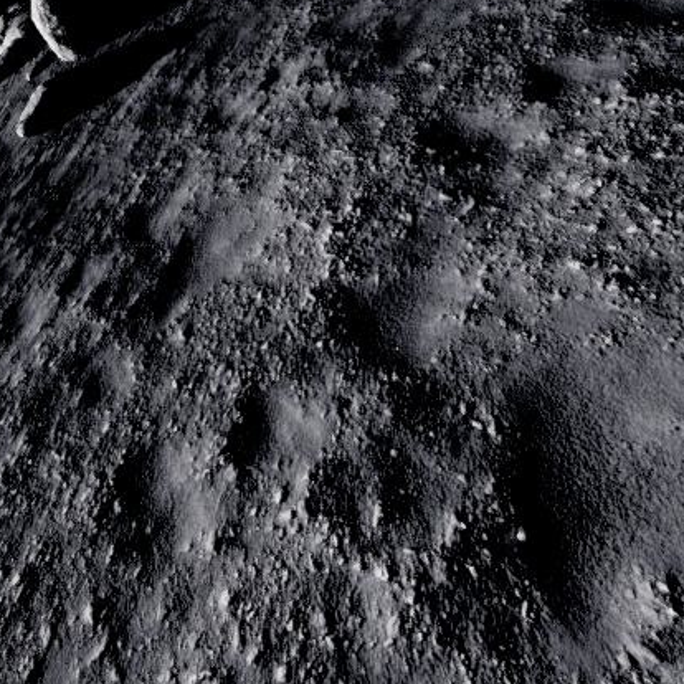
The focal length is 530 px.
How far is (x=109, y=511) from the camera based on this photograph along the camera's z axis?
13.0 ft

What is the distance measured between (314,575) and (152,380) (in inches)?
94.6

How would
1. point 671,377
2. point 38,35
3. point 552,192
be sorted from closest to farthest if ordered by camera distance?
point 671,377, point 552,192, point 38,35

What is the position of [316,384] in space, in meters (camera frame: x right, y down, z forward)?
(-0.21, 0.29, 3.94)

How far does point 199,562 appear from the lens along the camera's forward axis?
343cm

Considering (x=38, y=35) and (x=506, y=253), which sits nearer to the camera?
(x=506, y=253)

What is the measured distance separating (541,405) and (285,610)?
1.83 m

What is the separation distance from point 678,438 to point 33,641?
4057 mm

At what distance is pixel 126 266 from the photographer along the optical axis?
615 centimetres

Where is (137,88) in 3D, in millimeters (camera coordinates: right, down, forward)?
(-4018, -4993, 9516)

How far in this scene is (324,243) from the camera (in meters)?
4.82

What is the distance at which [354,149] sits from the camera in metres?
5.49

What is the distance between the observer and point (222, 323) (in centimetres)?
478

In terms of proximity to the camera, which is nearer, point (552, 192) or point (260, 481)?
point (260, 481)

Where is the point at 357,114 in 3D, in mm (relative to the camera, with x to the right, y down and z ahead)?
(154, -2607, 5878)

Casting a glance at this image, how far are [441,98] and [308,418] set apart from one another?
373cm

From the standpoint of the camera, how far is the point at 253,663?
2.95 m

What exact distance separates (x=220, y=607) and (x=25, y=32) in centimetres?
1740

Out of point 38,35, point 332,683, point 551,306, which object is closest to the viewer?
point 332,683

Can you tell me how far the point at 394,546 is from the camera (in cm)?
304

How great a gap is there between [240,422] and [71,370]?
7.99 ft

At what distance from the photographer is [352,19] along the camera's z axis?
295 inches

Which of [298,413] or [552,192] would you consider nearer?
[298,413]
